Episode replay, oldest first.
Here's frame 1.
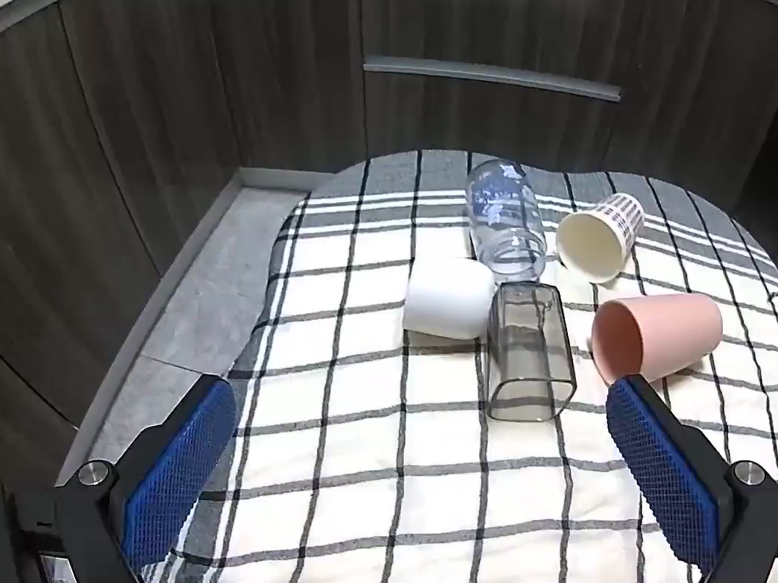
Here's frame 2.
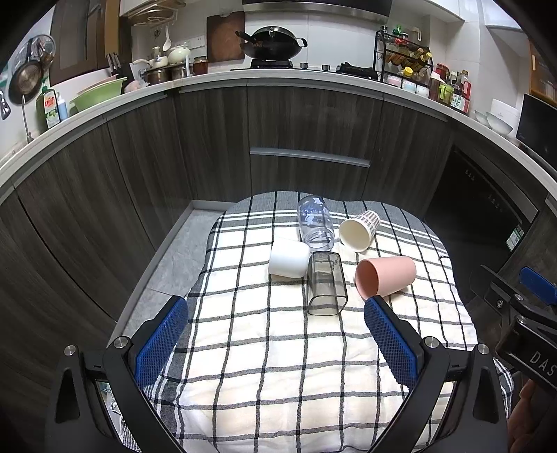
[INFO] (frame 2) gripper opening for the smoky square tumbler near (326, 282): 0.06 m
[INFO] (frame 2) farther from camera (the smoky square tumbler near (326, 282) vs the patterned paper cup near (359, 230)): the patterned paper cup
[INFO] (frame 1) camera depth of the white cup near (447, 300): 0.34 m
